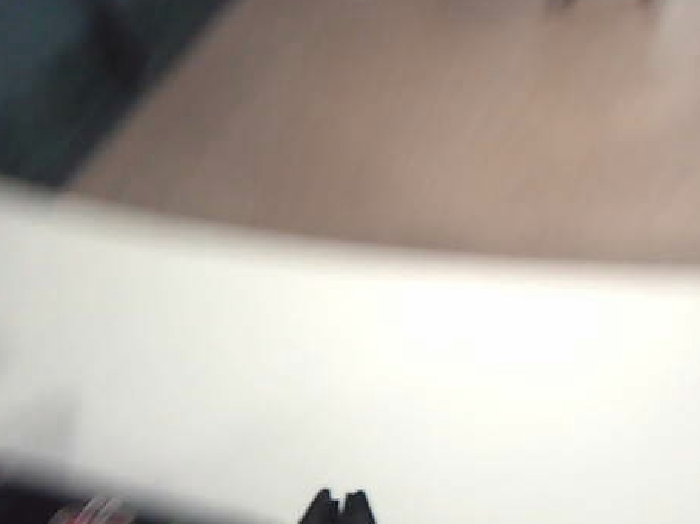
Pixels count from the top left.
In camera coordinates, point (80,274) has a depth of 0.51 m.
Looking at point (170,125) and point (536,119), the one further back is point (170,125).
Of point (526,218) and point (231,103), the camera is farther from point (231,103).
